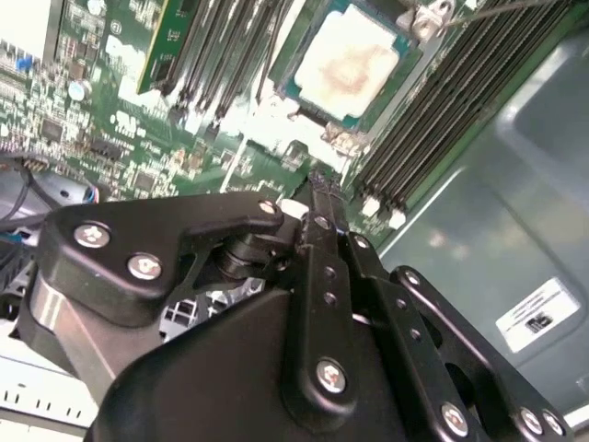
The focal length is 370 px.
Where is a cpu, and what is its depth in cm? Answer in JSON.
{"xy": [349, 60], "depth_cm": 18.4}
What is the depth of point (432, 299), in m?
0.11
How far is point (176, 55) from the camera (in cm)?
18.1
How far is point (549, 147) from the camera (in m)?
0.17
